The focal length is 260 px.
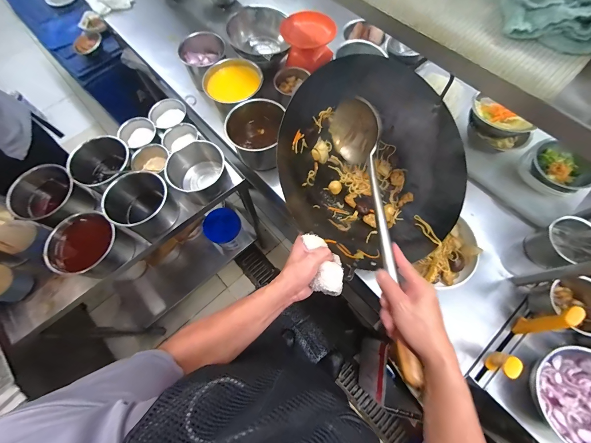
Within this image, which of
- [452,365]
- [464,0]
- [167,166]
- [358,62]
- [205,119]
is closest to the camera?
[452,365]

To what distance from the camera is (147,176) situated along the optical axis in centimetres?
85.6

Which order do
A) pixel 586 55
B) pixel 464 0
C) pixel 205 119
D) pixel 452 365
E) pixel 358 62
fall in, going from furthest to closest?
1. pixel 205 119
2. pixel 358 62
3. pixel 464 0
4. pixel 586 55
5. pixel 452 365

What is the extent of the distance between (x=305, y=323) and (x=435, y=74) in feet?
4.198

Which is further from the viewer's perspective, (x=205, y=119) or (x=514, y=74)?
(x=205, y=119)

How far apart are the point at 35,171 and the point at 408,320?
1.087 m

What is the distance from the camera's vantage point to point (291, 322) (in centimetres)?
147.0

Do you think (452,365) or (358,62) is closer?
(452,365)

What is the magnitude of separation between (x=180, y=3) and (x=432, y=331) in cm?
152.0

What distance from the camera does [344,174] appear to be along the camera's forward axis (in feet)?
2.146

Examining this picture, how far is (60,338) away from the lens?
1.000 m

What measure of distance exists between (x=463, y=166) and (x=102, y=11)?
1495 mm

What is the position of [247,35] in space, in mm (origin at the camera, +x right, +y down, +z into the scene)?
(-178, -693, 973)

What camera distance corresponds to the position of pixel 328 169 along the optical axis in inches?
24.99

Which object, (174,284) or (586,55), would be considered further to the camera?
(174,284)

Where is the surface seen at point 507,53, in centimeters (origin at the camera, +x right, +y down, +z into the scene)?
(31.1, -24.6, 38.3)

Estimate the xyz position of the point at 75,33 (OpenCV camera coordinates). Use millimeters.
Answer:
(-1333, -1141, 1588)

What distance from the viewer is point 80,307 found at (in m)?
1.076

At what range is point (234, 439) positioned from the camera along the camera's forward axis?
0.648 ft

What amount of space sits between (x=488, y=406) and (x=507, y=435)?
7.0 centimetres

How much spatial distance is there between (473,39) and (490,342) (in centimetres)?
64.2

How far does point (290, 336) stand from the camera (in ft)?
4.492

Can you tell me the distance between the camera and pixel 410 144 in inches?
26.43
